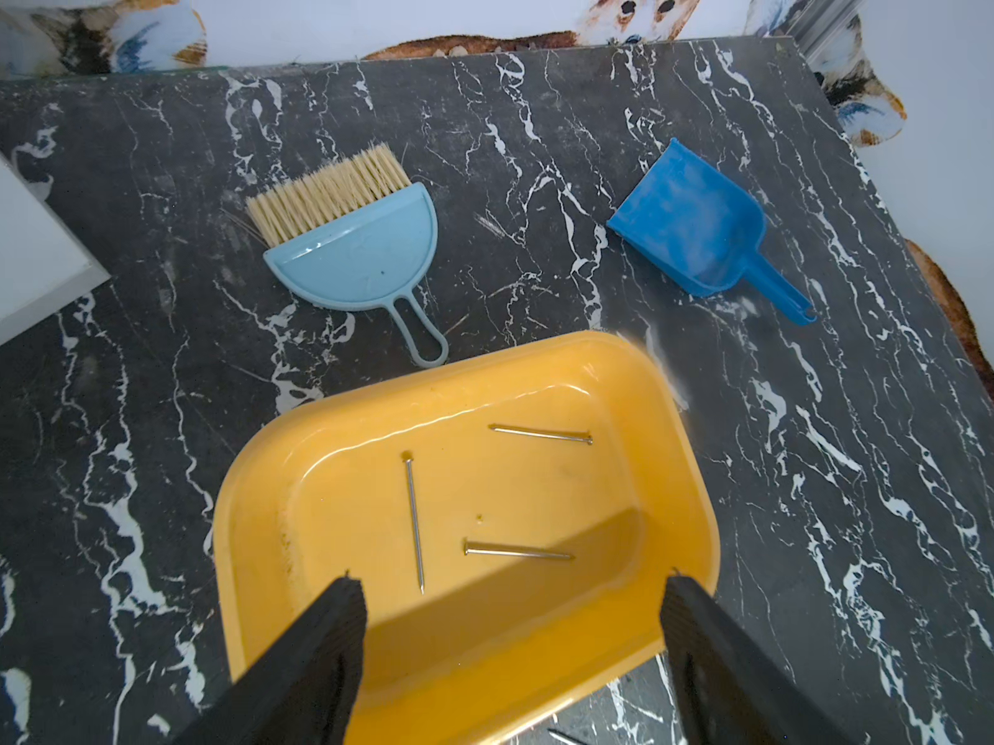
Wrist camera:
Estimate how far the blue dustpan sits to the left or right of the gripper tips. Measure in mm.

right: 157

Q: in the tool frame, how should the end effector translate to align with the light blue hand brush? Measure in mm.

left: 110, up: 24

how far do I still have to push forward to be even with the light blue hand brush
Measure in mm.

221

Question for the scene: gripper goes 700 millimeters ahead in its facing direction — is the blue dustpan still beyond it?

no

